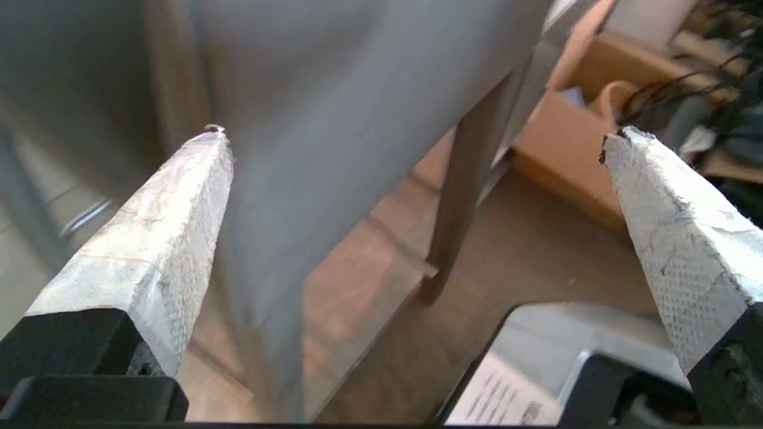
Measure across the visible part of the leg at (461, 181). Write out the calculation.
Actual size ≈ 4.9 cm
Opposite edges: (445, 175), (482, 189)
Apparent size = sqrt((482 - 445)^2 + (189 - 175)^2) = 40 px
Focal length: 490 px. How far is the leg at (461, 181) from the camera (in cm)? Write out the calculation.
Depth = focal length * actual size / apparent size = 490 * 4.9 / 40 = 60.0 cm
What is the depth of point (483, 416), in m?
0.513
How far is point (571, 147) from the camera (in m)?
0.887
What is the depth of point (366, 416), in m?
0.729
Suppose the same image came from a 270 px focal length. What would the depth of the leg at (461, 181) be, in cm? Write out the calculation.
Depth = focal length * actual size / apparent size = 270 * 4.9 / 40 = 33.1 cm
